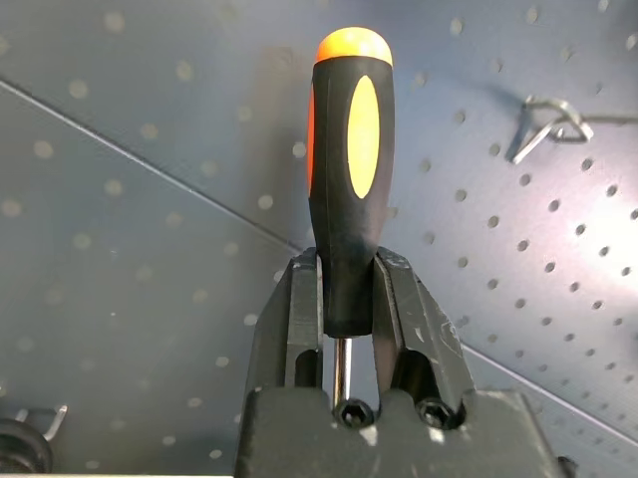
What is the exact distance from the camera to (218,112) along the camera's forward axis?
143mm

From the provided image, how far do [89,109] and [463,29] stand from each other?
14.3 centimetres

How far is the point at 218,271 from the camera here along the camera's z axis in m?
0.162

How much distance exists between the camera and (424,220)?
7.08 inches

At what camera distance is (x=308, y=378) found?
0.080 metres

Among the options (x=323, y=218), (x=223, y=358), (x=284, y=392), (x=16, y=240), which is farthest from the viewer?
(x=223, y=358)

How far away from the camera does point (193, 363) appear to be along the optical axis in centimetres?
17.3

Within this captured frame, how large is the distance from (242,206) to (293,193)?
2.1 cm

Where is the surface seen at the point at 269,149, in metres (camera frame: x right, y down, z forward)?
(-0.018, -0.034, 0.152)

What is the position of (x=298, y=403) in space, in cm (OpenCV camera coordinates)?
(-0.3, 2.6, 6.1)

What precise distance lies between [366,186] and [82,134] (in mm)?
100

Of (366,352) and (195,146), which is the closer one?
(195,146)

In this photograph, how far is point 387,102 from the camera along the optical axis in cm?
10.6

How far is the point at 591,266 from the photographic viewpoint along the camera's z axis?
21.6 cm

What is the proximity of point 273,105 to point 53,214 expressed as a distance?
8.9cm

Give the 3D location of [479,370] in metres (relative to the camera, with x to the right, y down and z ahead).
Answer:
(0.094, 0.076, 0.221)

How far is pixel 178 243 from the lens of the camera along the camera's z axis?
0.505 feet

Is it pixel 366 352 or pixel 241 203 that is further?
pixel 366 352

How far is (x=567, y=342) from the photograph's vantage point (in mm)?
232

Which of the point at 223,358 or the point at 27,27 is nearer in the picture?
the point at 27,27

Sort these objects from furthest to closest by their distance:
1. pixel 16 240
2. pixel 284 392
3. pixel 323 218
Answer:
pixel 16 240, pixel 323 218, pixel 284 392

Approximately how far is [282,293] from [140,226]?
7.9cm

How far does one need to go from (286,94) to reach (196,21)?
38 millimetres
